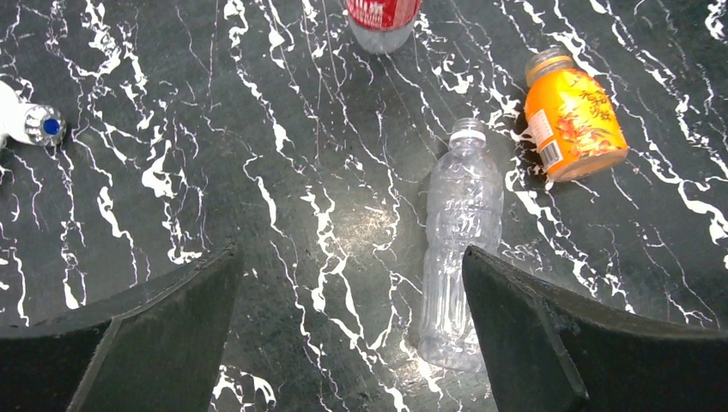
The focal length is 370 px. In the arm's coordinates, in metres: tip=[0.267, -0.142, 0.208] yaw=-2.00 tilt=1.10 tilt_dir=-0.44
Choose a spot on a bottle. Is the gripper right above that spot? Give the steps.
Bottle: pixel (466, 180)
Where the gripper would land: (351, 276)
Offset right in the image ≈ 0.093 m
Offset up in the image ≈ 0.073 m
Image right, in the arm's axes = (cos(yaw), sin(yaw)) = (cos(-2.00), sin(-2.00)) = (-0.416, -0.909)
Image up, in the arm's axes = (-sin(yaw), cos(yaw)) = (0.909, -0.416)
Move = offset right · image right + offset up · image up = 0.093 · (-0.416, -0.909) + 0.073 · (0.909, -0.416) = (0.028, -0.115) m
Goal = tip + move = (0.267, -0.142) + (0.028, -0.115) = (0.295, -0.257) m
Distance to move = √(0.028² + (-0.115)²) = 0.118 m
Lined up (within 0.02 m)? 0.118 ≥ 0.02, so no
